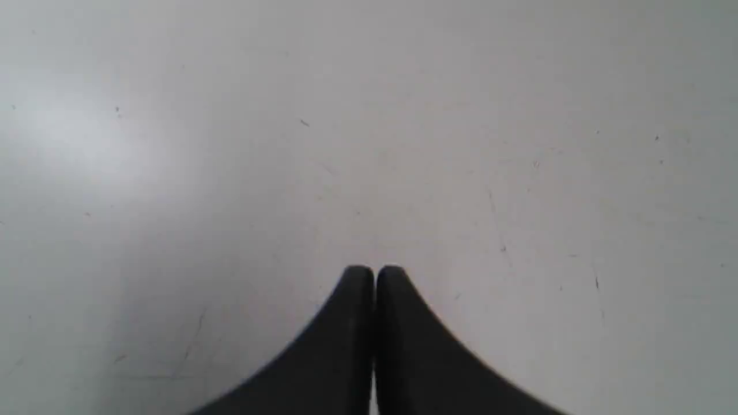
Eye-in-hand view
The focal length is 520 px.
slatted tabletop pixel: not found
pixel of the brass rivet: no brass rivet in view
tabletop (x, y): column 519, row 144
